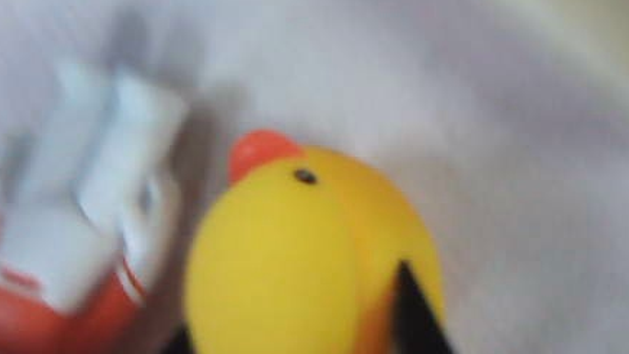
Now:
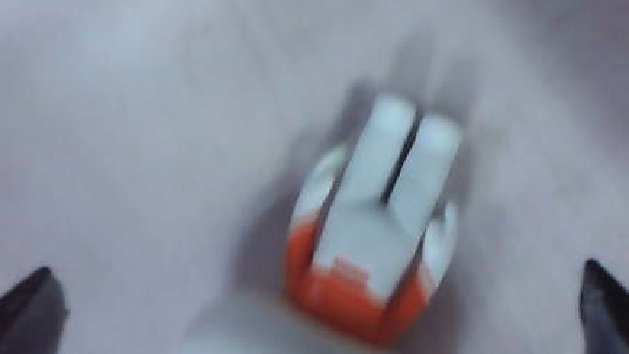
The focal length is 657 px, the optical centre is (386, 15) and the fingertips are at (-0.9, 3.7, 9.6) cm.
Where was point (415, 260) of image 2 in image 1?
[117, 253]
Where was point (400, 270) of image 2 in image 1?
[92, 268]
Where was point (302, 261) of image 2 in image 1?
out of view
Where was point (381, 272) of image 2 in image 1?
[59, 274]
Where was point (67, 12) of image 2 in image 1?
out of view
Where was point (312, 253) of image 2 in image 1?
out of view
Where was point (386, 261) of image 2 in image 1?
[66, 262]
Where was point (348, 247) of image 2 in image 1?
[20, 250]
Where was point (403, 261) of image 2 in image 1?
[95, 258]
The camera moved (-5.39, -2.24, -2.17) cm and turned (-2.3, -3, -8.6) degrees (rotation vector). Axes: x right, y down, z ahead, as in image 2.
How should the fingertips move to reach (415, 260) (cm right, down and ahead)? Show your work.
Match in image 1: (117, 253)
Lens distortion: small
Corrected for the turn = (117, 253) rotated by (2.3, 3, 8.6) degrees = (130, 180)
Parallax in x = 130 - 415 = -285 px
Pixels from centre = 130 - 386 = -256 px
Depth = (focal length * move right - pixels from centre * move ahead) / parallax = (657 * (-5.39) - (-256) * (-2.17)) / (-285) = (-3541.23 - 555.52) / (-285) = -4096.75 / (-285) = 14.4 cm
Right of the camera = (x - centre x) * depth / focal length = (415 - 386) * 14.4 / 657 = 0.6 cm
Down from the camera = (y - centre y) * depth / focal length = (260 - 15) * 14.4 / 657 = 5.4 cm
Offset = (right, down, depth) - fingertips = (0.6, 5.4, 14.4) - (-0.9, 3.7, 9.6) = (1.5, 1.7, 4.8) cm
Would the fingertips close on that exact spot? no
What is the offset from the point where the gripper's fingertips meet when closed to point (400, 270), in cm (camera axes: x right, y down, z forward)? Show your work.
Match in image 1: (92, 268)
Lens distortion: small
Corrected for the turn = (92, 268) rotated by (2.3, 3, 8.6) degrees = (105, 191)
Parallax in x = 105 - 400 = -295 px
Pixels from centre = 105 - 386 = -281 px
Depth = (focal length * move right - pixels from centre * move ahead) / parallax = (657 * (-5.39) - (-281) * (-2.17)) / (-295) = (-3541.23 - 609.77) / (-295) = -4151 / (-295) = 14.1 cm
Right of the camera = (x - centre x) * depth / focal length = (400 - 386) * 14.1 / 657 = 0.3 cm
Down from the camera = (y - centre y) * depth / focal length = (270 - 15) * 14.1 / 657 = 5.5 cm
Offset = (right, down, depth) - fingertips = (0.3, 5.5, 14.1) - (-0.9, 3.7, 9.6) = (1.2, 1.8, 4.5) cm
Would the fingertips close on that exact spot? no
